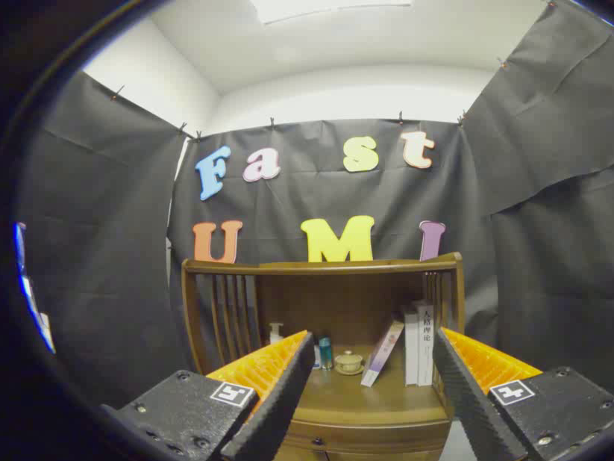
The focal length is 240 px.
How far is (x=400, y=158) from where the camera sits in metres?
1.169

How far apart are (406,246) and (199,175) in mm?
1317

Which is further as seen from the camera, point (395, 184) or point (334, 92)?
point (334, 92)

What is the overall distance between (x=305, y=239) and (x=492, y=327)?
1.038 metres

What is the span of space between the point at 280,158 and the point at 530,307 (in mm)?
1471

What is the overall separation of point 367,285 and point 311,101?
68.64 inches

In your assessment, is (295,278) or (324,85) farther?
(324,85)

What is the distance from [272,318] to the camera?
29.42 inches

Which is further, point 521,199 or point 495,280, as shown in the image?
point 495,280

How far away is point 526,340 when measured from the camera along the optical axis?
51.4 cm

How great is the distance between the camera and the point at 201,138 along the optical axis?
4.843ft

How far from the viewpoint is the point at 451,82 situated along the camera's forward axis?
4.510 feet

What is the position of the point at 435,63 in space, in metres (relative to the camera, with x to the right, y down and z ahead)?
(1.025, -1.852, 1.476)

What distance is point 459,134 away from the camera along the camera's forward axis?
108.0 cm

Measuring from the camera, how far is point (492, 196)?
0.858 meters

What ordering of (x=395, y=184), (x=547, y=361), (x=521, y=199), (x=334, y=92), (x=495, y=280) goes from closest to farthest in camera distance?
(x=547, y=361) < (x=521, y=199) < (x=495, y=280) < (x=395, y=184) < (x=334, y=92)

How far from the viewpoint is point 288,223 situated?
1219 millimetres

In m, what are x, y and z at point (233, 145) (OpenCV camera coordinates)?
(-0.511, -0.611, 1.410)

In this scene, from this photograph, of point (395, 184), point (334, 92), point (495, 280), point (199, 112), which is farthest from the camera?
point (199, 112)

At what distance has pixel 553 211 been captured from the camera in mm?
457

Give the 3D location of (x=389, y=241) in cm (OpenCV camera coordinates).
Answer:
(39.2, 6.1, 109.9)

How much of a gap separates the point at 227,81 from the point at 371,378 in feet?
9.847

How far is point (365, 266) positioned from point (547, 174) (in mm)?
740
